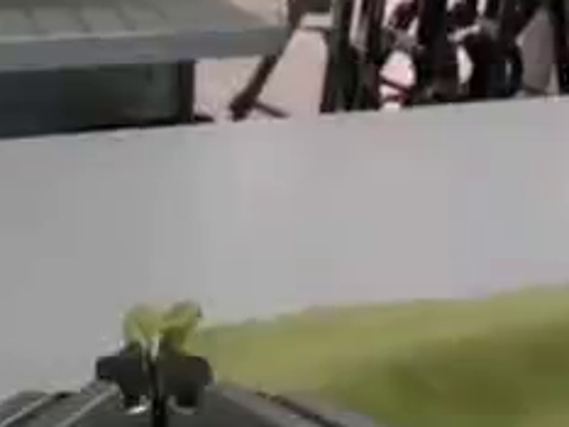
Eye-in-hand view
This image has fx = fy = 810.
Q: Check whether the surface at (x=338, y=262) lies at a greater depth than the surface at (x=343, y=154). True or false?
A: False
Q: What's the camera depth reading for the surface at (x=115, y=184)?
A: 457 mm
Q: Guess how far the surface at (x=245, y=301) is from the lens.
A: 371 mm
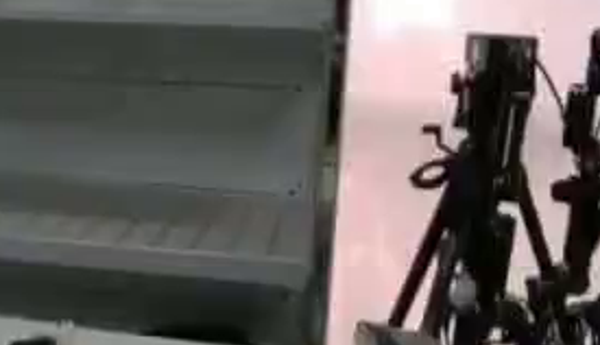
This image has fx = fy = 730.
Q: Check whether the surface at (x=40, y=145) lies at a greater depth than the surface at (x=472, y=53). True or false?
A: True
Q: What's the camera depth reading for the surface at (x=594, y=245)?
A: 1147 mm
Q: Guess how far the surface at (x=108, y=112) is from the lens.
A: 1388 mm
